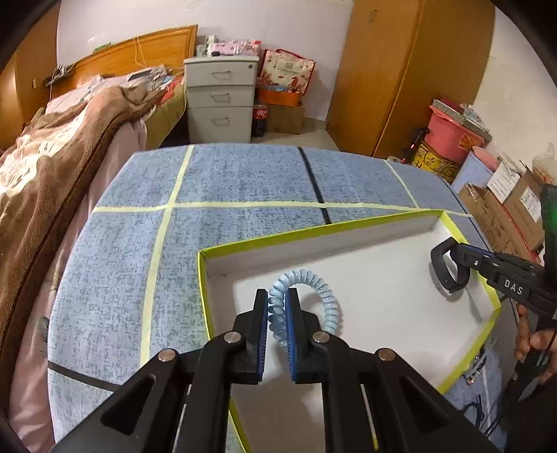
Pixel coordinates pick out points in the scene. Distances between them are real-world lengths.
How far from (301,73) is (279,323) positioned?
1.53m

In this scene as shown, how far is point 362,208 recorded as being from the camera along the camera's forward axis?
0.741ft

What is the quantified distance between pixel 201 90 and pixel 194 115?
6.55 inches

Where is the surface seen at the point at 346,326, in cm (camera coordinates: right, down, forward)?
(5.2, 6.3, 14.1)

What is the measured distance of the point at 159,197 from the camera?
7.85 inches

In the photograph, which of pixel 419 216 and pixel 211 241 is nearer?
pixel 211 241

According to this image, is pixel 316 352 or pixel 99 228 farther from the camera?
pixel 99 228

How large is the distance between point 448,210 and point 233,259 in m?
0.34

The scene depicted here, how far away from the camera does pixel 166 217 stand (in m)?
0.18

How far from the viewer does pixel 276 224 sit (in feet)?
0.64

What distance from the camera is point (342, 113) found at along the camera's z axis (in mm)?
1221

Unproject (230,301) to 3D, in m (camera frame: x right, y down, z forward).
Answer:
(-0.031, 0.043, 0.144)

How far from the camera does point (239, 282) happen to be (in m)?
0.15

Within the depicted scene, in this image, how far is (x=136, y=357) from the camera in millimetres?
106

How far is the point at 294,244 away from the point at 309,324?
77 millimetres

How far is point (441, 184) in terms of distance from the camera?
1.045 feet

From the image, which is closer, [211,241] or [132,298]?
[132,298]
